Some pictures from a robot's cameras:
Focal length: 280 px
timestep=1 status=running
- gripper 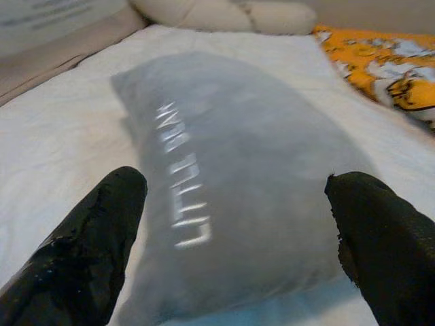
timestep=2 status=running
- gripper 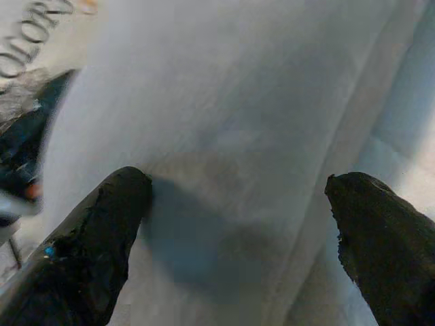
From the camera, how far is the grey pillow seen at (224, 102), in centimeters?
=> 10.4
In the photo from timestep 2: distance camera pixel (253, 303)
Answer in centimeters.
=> 9.6
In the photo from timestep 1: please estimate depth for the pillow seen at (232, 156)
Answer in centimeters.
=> 21.7
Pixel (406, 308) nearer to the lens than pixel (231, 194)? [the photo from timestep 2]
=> yes
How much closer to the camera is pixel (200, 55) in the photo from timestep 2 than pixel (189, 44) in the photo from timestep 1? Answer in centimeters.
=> 83.8
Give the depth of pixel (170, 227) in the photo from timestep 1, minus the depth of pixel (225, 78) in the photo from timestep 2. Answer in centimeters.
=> 8.4
